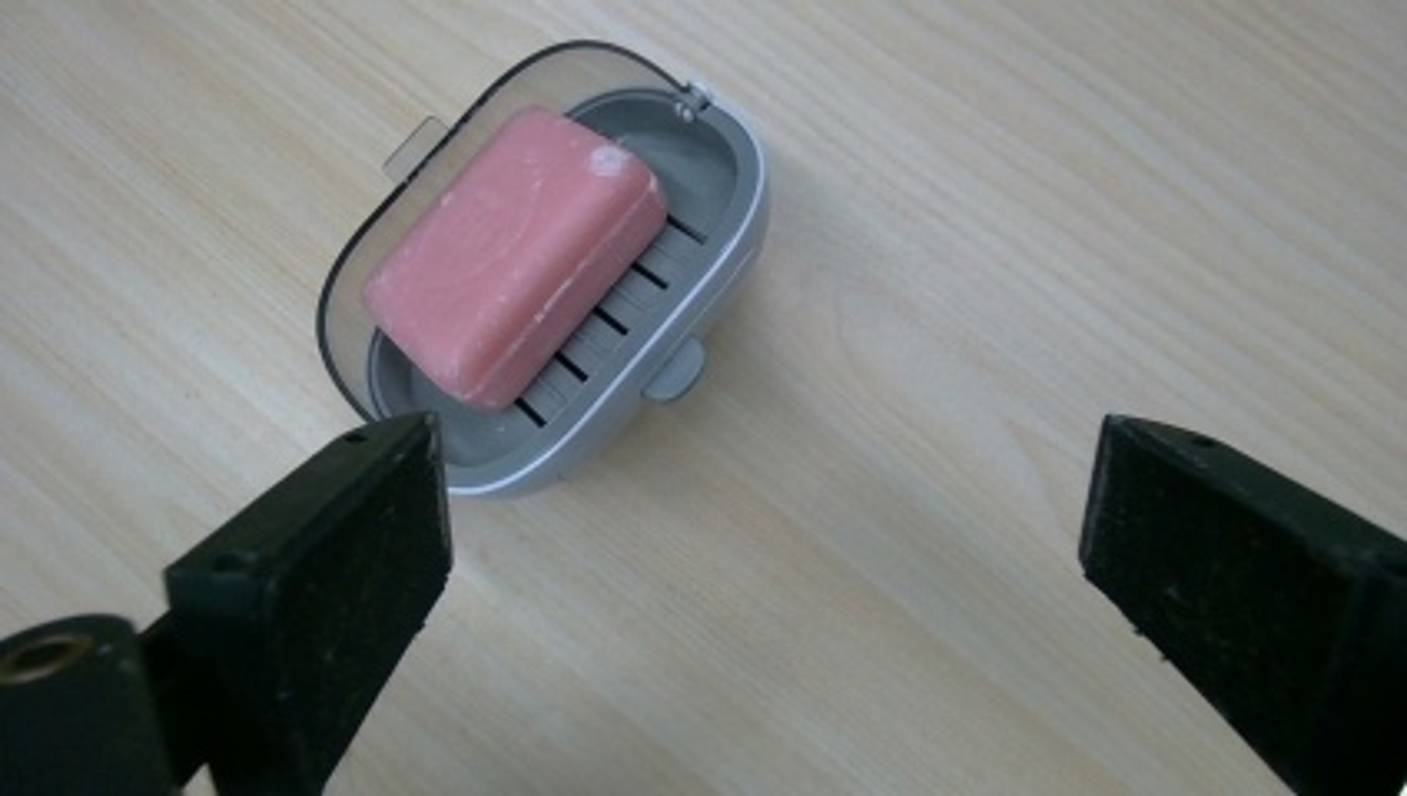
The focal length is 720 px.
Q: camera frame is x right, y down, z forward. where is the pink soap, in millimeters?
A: (-45, -38, 177)
